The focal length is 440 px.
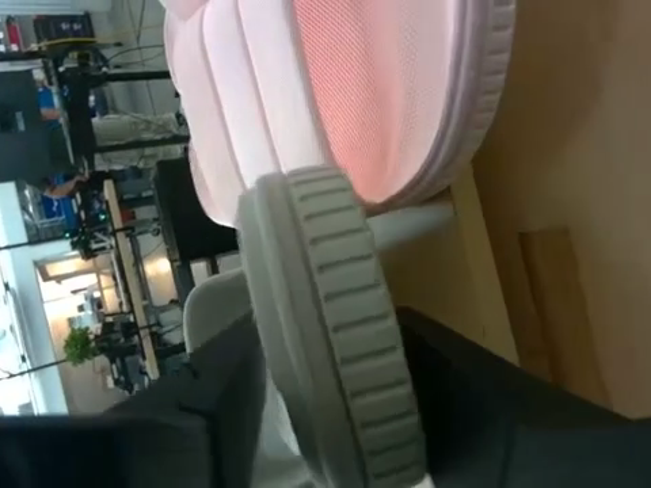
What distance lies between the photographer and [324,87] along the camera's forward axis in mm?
143

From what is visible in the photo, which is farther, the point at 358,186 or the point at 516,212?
the point at 516,212

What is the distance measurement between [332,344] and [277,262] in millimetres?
17

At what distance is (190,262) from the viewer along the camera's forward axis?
241.7cm

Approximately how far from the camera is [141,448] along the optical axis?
36mm

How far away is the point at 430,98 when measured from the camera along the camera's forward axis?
12.4cm

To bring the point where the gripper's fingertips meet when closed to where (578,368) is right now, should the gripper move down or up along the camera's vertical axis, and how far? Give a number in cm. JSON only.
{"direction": "down", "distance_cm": 3.1}

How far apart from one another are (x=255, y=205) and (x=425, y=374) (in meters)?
0.046

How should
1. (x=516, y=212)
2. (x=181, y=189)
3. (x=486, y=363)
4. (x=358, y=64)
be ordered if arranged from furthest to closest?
(x=181, y=189) → (x=516, y=212) → (x=358, y=64) → (x=486, y=363)

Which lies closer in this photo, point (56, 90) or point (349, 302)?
point (349, 302)

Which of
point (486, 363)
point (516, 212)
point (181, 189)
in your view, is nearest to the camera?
point (486, 363)

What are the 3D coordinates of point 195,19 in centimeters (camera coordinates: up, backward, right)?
(9.5, -18.2, -5.5)

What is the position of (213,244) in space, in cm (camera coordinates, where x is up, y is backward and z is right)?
(-0.4, -242.2, -62.9)

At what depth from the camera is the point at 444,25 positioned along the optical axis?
118 millimetres

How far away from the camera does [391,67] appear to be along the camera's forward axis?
13.7cm

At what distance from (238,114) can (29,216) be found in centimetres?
400.1

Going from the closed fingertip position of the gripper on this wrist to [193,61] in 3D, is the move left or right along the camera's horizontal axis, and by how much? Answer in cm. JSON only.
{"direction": "left", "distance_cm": 5.8}

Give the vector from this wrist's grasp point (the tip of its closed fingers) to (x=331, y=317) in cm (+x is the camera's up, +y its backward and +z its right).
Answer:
(0.8, 3.4, -0.1)

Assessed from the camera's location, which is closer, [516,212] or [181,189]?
[516,212]

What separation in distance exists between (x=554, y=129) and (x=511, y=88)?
0.025 m

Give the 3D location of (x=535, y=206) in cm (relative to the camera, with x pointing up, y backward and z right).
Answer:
(1.5, -18.8, 8.6)

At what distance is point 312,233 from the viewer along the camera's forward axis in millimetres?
78

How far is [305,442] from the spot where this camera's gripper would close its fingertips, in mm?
36

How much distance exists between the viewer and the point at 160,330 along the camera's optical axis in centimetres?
275.5

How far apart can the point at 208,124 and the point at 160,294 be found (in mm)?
2898

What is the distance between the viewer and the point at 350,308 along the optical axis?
76 mm
